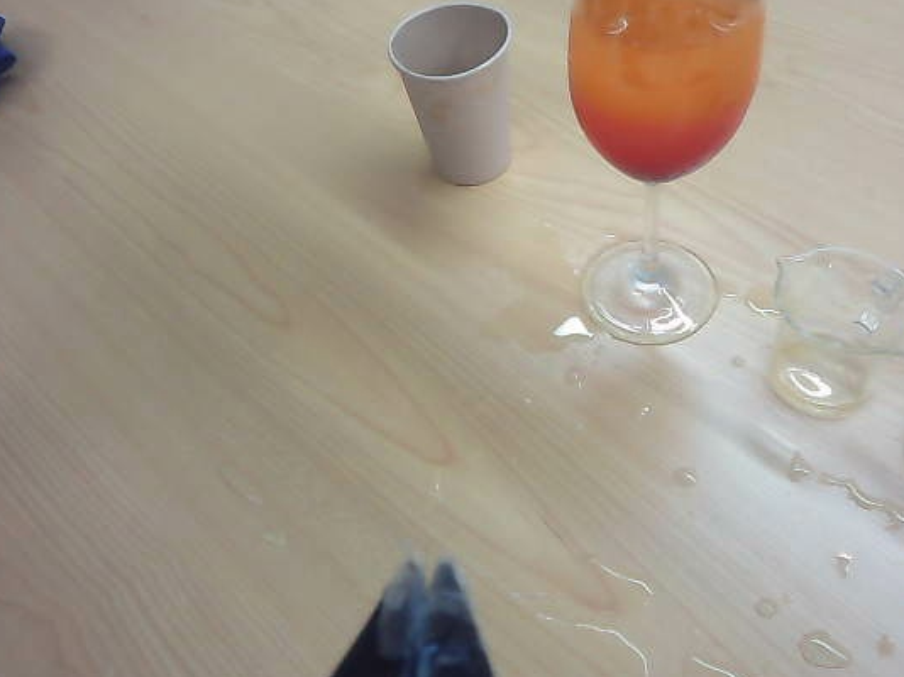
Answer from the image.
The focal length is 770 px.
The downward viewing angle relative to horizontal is 53 degrees.
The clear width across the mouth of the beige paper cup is 0.07 metres.
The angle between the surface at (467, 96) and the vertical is 10 degrees.
